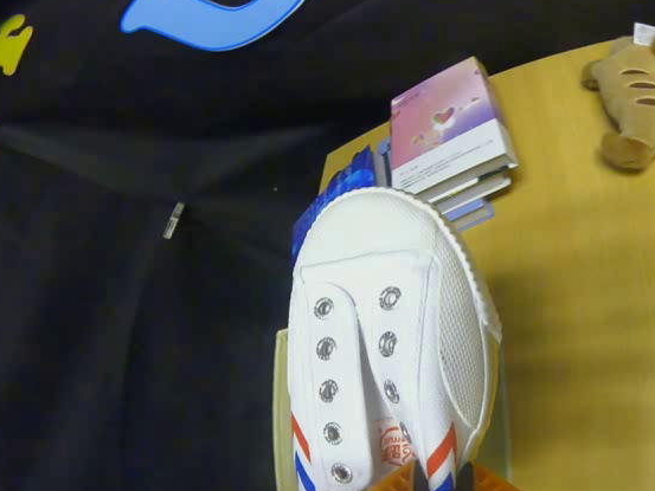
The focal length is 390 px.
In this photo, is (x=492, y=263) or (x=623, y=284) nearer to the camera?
(x=623, y=284)

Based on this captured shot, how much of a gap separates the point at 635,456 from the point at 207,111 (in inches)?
41.05

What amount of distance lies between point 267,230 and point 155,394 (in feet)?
1.995

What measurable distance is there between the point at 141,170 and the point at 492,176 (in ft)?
3.059

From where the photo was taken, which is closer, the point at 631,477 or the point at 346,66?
the point at 631,477

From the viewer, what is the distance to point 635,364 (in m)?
0.255

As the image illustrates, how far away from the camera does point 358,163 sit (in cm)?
63.7

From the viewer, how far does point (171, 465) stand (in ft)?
2.526

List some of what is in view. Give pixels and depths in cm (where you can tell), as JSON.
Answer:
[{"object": "white canvas shoe", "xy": [391, 334]}, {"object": "brown plush toy", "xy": [642, 102], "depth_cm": 28.8}]

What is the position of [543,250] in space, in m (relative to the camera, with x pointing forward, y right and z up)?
(0.389, 0.239, 0.000)

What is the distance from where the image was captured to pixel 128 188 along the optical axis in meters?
1.011

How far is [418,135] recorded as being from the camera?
502 millimetres

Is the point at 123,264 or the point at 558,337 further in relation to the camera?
the point at 123,264

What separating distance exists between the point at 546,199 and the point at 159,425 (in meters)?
0.979

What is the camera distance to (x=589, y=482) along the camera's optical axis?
23.8 centimetres

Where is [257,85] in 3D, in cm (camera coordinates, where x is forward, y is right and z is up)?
(77.7, -17.6, 39.7)

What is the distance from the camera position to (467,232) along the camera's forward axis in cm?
48.9

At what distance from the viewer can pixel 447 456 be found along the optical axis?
0.353 feet
